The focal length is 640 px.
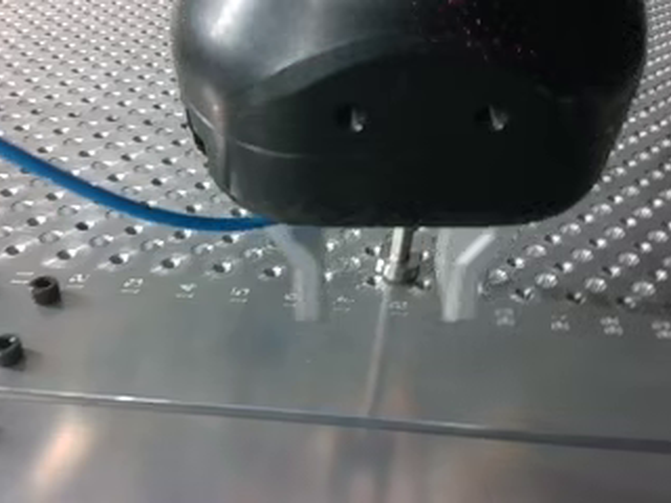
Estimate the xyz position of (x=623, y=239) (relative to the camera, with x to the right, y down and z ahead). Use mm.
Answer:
(130, -5, 289)

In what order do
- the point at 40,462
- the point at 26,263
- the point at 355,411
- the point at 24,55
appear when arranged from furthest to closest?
the point at 24,55
the point at 26,263
the point at 355,411
the point at 40,462

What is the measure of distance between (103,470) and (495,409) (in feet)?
0.39

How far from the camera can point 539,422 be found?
0.20 metres

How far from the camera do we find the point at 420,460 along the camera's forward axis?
18.4cm

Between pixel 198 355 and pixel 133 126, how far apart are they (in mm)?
177

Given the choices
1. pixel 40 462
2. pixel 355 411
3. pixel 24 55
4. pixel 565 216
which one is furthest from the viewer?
pixel 24 55

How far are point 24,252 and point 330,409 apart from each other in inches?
5.45

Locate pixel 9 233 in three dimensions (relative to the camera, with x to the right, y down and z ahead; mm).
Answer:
(-132, -7, 259)

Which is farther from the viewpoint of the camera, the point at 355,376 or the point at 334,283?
the point at 334,283

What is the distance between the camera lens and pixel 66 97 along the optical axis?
1.189 ft

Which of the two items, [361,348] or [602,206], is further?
[602,206]

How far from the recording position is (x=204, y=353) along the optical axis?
21.2 cm

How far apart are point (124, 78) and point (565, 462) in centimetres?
32.8

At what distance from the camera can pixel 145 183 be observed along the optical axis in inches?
11.66

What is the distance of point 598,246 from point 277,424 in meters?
0.17

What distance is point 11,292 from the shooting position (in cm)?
22.9

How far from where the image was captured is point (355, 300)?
0.24 meters

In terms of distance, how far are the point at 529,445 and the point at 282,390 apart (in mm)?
77

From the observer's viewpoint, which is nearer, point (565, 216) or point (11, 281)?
point (11, 281)

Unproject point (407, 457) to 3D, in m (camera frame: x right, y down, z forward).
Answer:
(0.021, 0.060, 0.185)

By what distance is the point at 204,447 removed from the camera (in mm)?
182

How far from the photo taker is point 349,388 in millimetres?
204
